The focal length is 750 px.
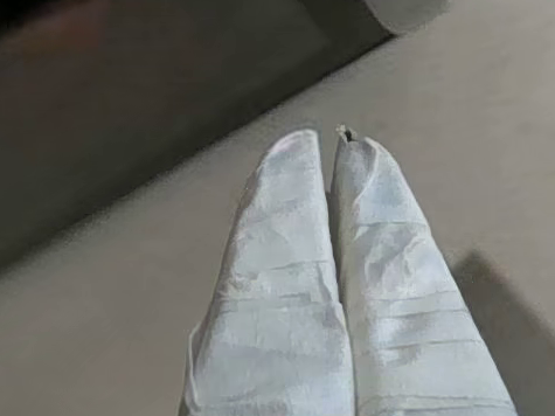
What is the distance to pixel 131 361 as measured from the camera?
0.48m

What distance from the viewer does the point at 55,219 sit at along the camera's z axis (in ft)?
1.49

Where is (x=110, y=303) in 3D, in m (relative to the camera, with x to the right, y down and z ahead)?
(-0.108, 0.061, 0.481)

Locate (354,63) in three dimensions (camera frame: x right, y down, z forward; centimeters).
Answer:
(4.7, -8.9, 46.3)

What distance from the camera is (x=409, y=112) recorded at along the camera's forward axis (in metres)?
0.46

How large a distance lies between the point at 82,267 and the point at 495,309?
0.26 meters

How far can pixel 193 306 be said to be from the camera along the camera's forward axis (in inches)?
18.23

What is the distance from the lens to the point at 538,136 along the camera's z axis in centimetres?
43.5

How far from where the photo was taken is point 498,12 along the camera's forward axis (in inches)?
17.55

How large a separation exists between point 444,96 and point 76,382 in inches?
11.62

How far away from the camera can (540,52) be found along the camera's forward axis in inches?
17.21

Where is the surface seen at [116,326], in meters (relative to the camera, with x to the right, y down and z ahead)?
(-0.104, 0.076, 0.479)

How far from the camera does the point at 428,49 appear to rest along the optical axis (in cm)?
45.5

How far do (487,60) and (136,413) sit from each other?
306 mm

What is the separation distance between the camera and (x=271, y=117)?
1.515 feet
